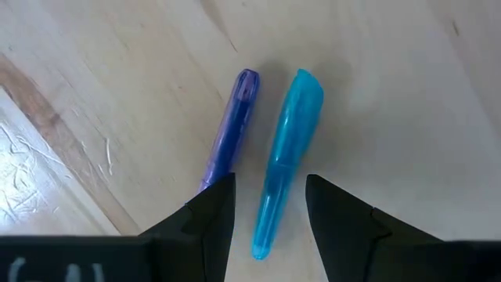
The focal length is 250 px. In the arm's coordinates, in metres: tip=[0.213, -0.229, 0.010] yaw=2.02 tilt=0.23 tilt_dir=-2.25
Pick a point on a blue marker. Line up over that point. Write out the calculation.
Blue marker: at (286, 160)
Going straight down, the gripper lands at: (275, 184)
Error right in the image ≈ 0.004 m
Error up in the image ≈ 0.011 m
Image right, in the arm's axes = (cos(yaw), sin(yaw)) = (cos(2.02), sin(2.02)) = (-0.434, 0.901)
Image up, in the arm's axes = (-sin(yaw), cos(yaw)) = (-0.901, -0.434)
Move = error right × image right + error up × image up = 0.004 × (-0.434, 0.901) + 0.011 × (-0.901, -0.434) = (-0.012, -0.001) m
New position = tip + move = (0.213, -0.229) + (-0.012, -0.001) = (0.201, -0.230) m
Length of the move = √((-0.012)² + (-0.001)²) = 0.012 m
Lined up to begin with (within 0.02 m)? 0.012 < 0.02, so yes
